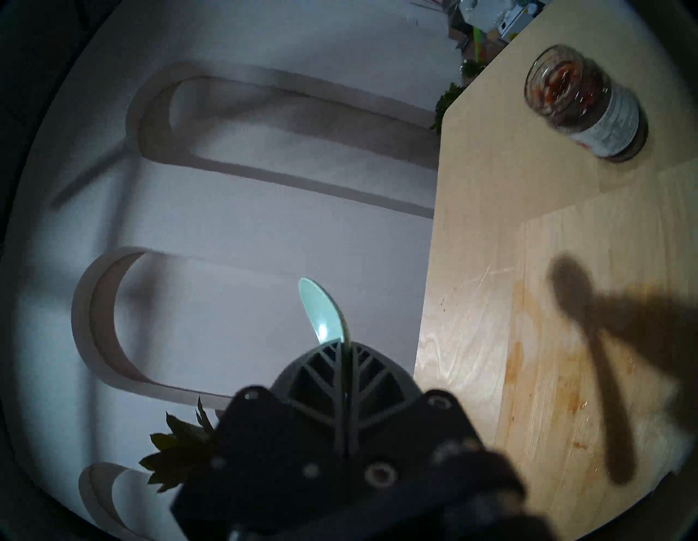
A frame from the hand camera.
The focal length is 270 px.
The distance between the camera and the point at <422, 16> comes out to 2.03 metres.
Measured point to point, the point at <307, 360> and the point at <312, 126> are 1.99 metres apart.
The z-distance from the camera to the point at <307, 360> is 0.10 metres.
The 3D distance between the point at <585, 290> and the point at <422, 16> comes to 3.06 metres.
Taking depth into account, the point at <321, 223> and the point at <428, 118> are 1.16 metres apart.
